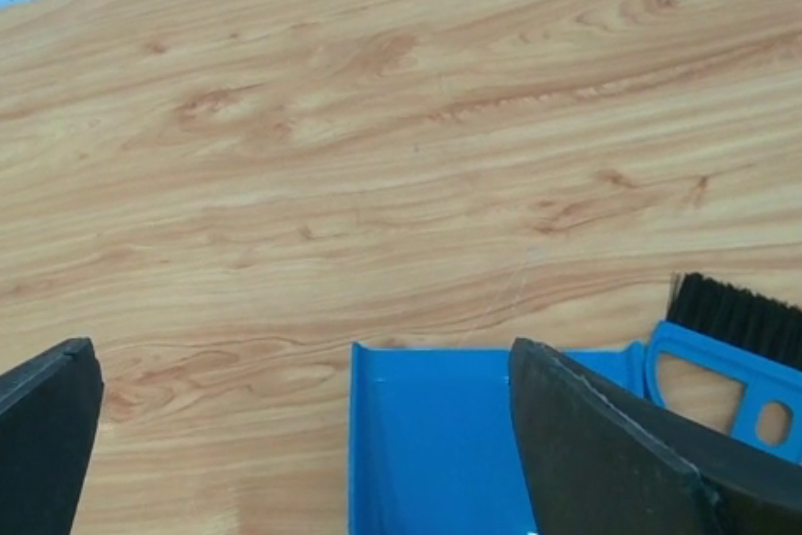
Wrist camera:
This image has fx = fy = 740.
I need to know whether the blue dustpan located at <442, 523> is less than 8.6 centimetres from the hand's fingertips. no
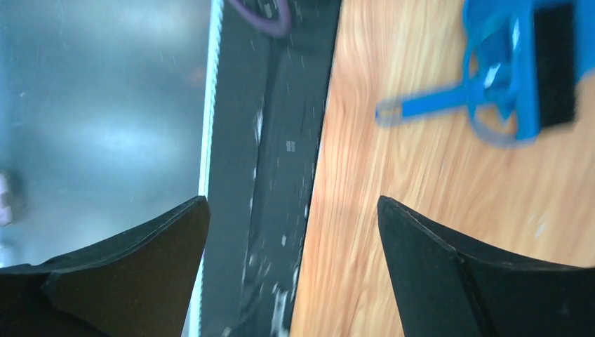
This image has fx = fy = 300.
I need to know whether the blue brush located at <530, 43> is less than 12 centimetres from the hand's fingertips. no
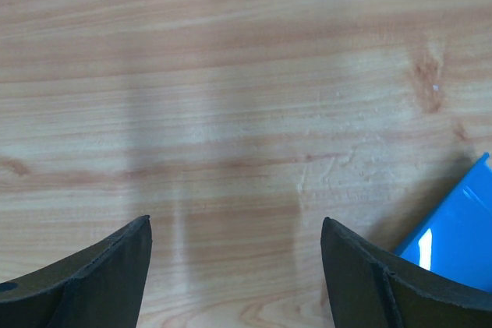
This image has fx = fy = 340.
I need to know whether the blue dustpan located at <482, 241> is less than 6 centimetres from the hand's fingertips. no
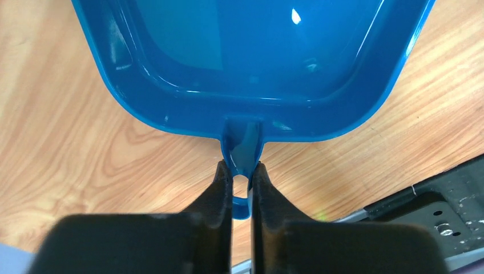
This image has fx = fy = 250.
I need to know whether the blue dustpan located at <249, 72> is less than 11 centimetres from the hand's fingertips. yes
